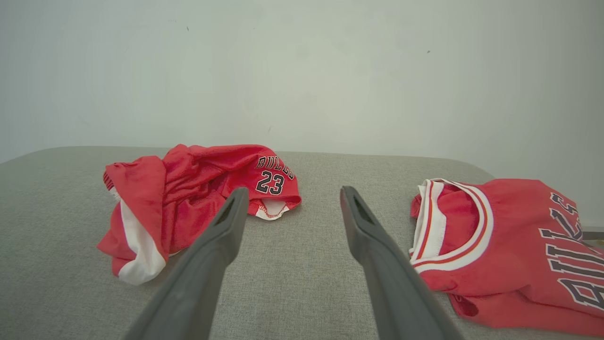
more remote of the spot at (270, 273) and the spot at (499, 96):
The spot at (499, 96)
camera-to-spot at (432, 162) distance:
46.1 cm
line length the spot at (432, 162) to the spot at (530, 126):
36.4 cm
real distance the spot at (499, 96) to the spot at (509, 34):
13.4 cm
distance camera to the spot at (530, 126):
57.4 cm
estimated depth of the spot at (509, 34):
48.7 cm
